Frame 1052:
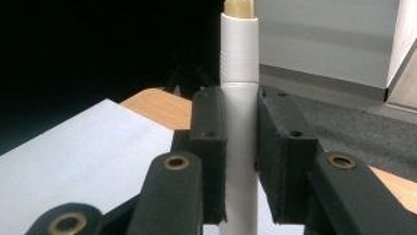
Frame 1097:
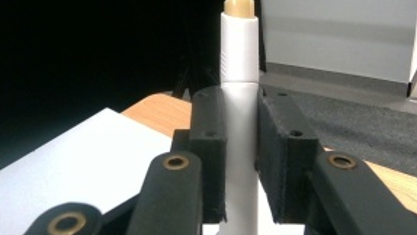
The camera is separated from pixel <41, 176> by 396 millimeters.
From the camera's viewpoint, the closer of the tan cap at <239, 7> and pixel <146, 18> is the tan cap at <239, 7>.
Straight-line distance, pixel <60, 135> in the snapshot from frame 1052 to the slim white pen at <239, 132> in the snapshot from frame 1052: 469 millimeters.
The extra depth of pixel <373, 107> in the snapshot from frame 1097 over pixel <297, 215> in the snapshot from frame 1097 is 1333 millimeters.
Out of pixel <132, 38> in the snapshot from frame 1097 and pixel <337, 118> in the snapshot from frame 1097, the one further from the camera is pixel <337, 118> in the snapshot from frame 1097.
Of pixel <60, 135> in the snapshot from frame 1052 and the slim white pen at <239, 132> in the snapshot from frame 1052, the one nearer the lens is the slim white pen at <239, 132> in the snapshot from frame 1052.
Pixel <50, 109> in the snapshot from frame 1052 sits 1029 millimeters from the camera.
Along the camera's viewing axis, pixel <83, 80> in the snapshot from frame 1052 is 1104 millimeters out.
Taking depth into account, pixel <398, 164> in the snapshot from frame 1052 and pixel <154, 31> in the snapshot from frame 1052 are 1098 millimeters apart.
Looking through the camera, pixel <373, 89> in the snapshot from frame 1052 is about 1516 millimeters away.
